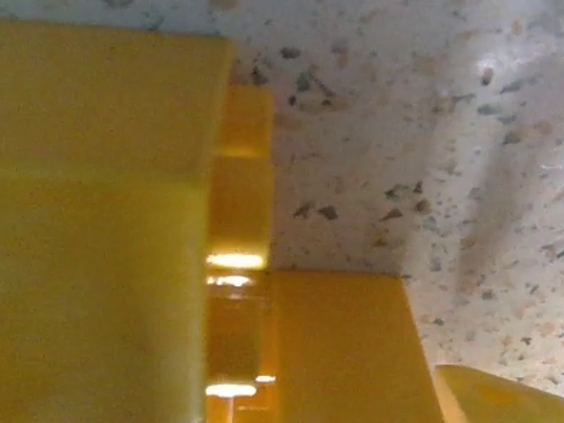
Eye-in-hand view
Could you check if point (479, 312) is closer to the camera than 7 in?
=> yes
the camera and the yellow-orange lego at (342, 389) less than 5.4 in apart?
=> yes
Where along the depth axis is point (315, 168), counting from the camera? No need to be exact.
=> roughly 3 in
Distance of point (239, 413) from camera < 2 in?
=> no
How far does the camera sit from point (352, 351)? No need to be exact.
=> roughly 3 in
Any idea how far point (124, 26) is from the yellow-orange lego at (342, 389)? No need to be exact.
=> roughly 2 in
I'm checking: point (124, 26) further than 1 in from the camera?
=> yes
